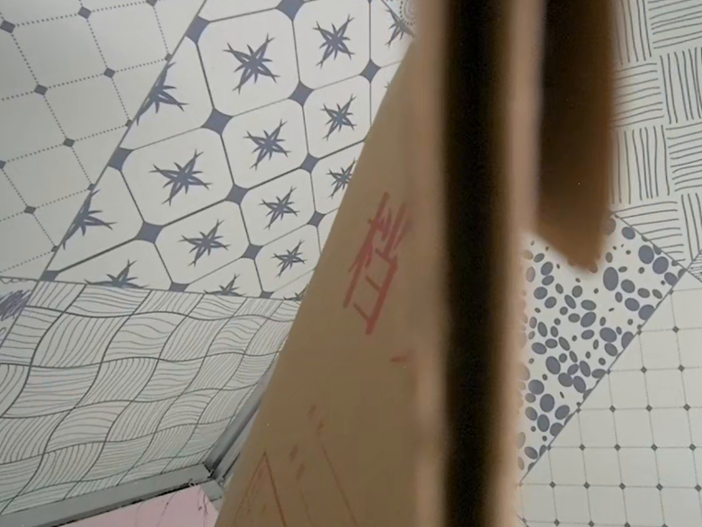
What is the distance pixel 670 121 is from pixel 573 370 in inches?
11.70

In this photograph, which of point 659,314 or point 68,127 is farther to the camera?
point 659,314

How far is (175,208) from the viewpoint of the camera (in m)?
0.58

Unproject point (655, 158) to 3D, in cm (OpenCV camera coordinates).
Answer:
(35.7, -11.5, 65.8)

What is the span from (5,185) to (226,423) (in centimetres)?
50.1

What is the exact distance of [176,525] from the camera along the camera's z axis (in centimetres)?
77.7

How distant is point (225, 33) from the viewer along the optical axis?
1.656ft

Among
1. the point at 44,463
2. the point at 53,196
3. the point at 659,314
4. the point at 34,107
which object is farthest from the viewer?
the point at 44,463

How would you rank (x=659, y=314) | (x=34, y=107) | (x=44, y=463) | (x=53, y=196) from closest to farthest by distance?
(x=34, y=107) < (x=53, y=196) < (x=659, y=314) < (x=44, y=463)

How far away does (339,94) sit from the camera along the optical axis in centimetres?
63.3

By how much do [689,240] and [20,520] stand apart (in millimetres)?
758

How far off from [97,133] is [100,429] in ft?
1.13

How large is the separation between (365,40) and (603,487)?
528mm

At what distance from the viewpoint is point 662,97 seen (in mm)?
662

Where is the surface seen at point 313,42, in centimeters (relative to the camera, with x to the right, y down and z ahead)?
(-2.9, -18.8, 56.8)

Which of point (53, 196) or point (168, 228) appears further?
point (168, 228)

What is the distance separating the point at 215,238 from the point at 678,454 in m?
0.54

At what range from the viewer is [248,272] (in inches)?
28.07

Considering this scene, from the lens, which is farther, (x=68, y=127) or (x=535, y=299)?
(x=535, y=299)

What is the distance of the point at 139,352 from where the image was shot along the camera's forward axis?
672 millimetres

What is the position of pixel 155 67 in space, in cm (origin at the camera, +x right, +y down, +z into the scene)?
(-13.8, -13.5, 48.5)

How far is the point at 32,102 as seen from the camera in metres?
0.44

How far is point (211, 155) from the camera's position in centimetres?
57.3
